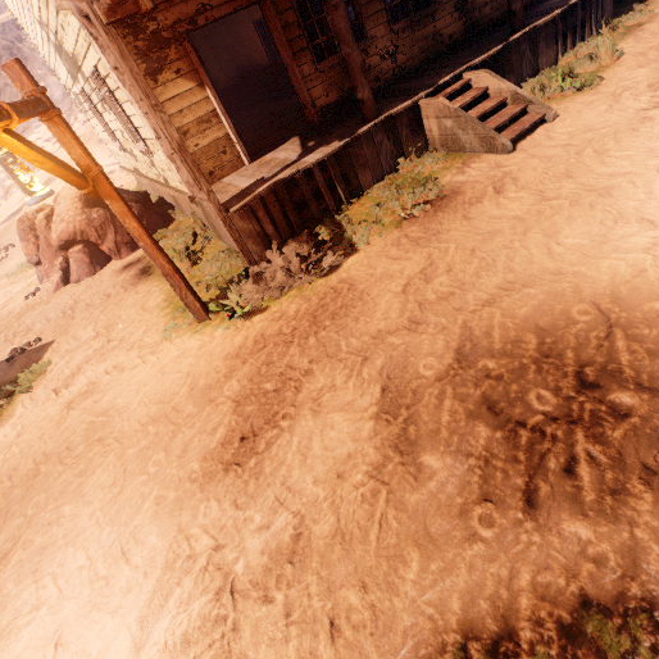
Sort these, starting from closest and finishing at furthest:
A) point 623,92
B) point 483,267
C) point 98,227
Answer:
point 483,267, point 623,92, point 98,227

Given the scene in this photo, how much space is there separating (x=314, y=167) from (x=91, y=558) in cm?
560

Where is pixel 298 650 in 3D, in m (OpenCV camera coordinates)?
(-0.17, 1.86, 2.49)

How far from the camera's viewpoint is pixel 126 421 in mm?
4966

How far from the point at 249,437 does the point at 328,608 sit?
1.68 meters

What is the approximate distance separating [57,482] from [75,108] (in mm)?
31065

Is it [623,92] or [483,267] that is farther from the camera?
[623,92]

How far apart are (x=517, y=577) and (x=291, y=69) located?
8.35 meters

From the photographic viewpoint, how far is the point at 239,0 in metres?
6.66

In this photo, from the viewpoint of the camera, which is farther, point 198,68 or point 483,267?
point 198,68

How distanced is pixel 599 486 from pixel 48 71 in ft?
132

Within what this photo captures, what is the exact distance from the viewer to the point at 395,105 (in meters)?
7.01

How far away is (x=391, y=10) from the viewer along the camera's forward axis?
8.25m

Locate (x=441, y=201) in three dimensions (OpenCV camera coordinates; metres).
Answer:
(1.67, -1.89, 5.87)

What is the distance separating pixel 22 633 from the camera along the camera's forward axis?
3.38 meters

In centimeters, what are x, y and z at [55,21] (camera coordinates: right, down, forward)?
(-491, -558, 752)

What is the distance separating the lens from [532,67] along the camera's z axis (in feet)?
26.6

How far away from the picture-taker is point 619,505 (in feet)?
7.56

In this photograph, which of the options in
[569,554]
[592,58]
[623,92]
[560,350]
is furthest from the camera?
[592,58]

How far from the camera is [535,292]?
12.4 ft

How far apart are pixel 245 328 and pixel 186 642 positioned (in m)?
3.28

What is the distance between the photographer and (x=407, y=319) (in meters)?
4.25

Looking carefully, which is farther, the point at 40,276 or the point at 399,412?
the point at 40,276
